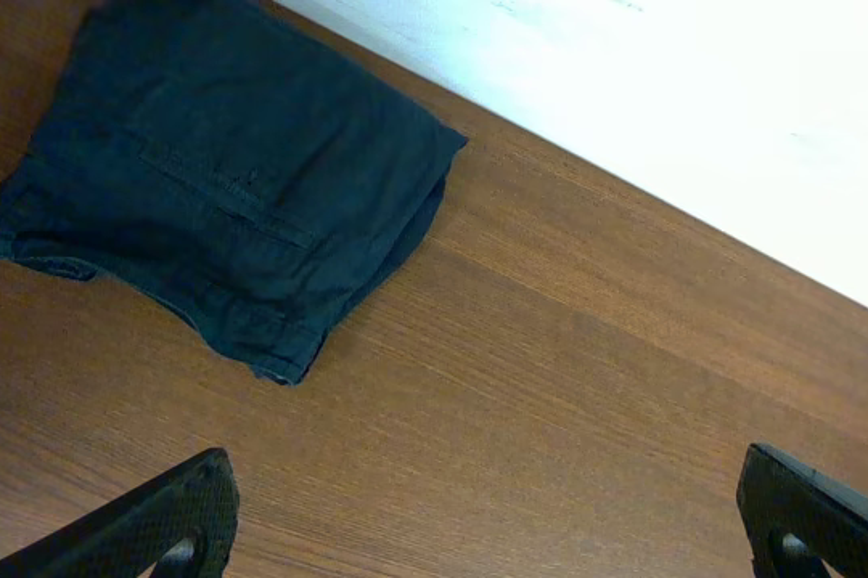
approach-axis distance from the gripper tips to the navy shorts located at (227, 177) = 12 in
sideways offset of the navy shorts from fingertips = Left 7 in
